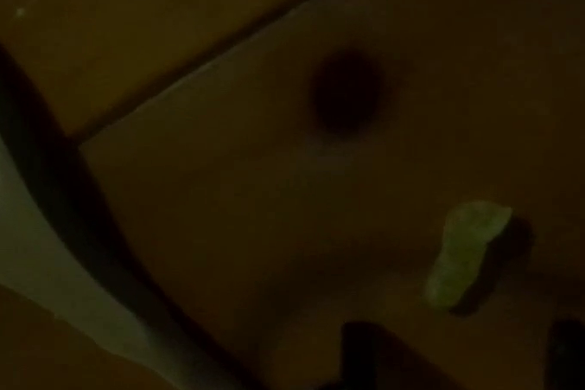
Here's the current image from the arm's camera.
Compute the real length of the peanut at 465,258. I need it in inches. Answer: It comes to about 1.2 inches.
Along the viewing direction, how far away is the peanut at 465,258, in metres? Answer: Approximately 0.155 metres.
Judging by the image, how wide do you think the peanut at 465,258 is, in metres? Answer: Roughly 0.012 metres.
